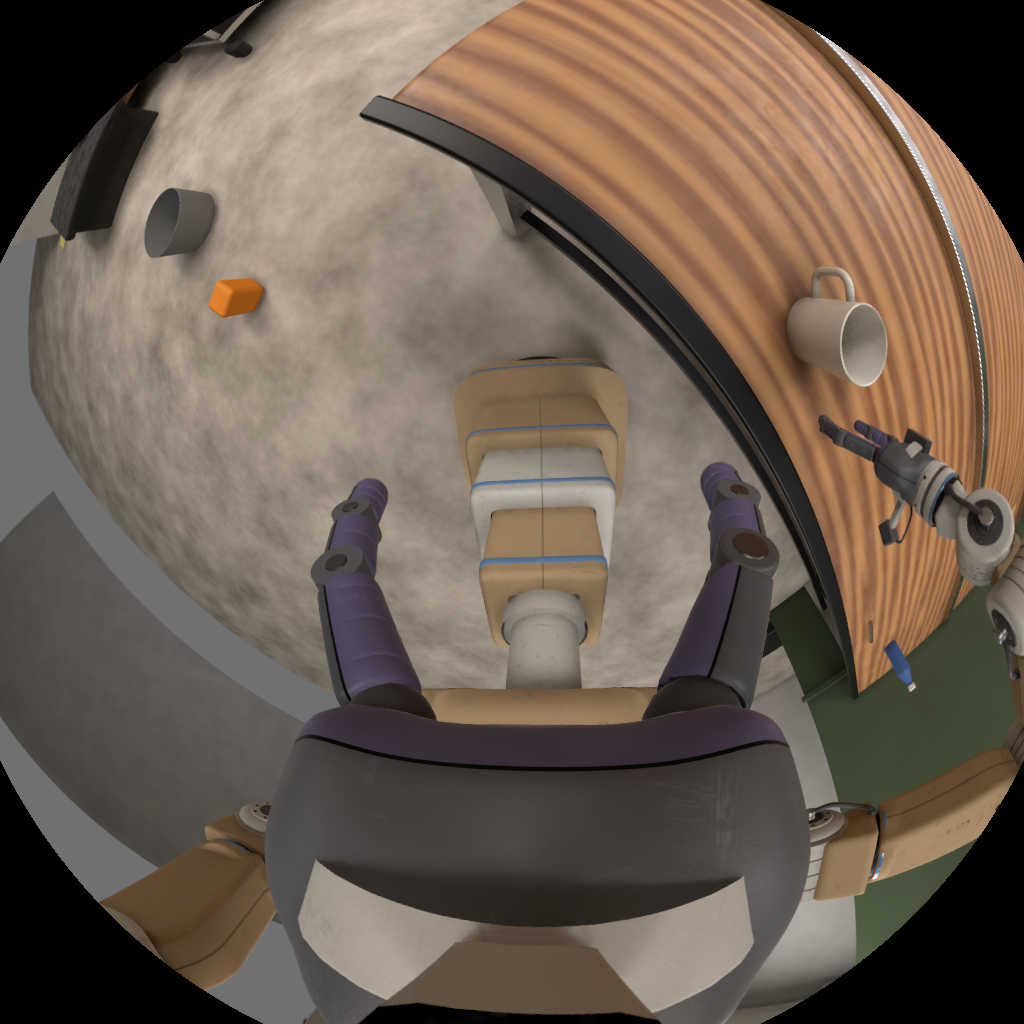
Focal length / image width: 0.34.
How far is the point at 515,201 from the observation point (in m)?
0.511

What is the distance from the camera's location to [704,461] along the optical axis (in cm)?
118.5

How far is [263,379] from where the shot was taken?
1.106 meters

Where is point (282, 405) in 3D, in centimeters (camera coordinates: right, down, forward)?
(-96.5, -44.8, 117.2)

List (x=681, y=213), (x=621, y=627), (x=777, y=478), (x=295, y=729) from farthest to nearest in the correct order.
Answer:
(x=295, y=729), (x=621, y=627), (x=777, y=478), (x=681, y=213)

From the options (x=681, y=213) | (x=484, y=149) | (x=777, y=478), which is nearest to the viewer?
(x=484, y=149)

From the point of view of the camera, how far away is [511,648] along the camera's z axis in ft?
1.416

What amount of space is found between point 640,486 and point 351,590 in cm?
131.6

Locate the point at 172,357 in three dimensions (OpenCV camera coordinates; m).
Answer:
(-1.750, -0.796, 1.010)

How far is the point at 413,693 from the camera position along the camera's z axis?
5.9 centimetres

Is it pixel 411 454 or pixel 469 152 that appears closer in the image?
pixel 469 152

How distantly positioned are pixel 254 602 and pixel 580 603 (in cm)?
260.9

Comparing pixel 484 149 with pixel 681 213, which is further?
pixel 681 213

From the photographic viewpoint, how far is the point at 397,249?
0.847m

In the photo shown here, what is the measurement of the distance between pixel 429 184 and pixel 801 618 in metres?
2.658

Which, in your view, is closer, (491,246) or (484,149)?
(484,149)

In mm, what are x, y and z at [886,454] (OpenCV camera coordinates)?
(360, -55, 184)

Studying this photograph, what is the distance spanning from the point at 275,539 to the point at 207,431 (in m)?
0.719

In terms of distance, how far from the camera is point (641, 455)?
120.1cm

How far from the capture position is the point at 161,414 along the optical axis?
1189mm

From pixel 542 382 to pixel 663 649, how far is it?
176.8 centimetres

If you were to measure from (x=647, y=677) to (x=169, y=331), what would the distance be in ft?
11.694

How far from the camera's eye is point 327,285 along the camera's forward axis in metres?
0.908
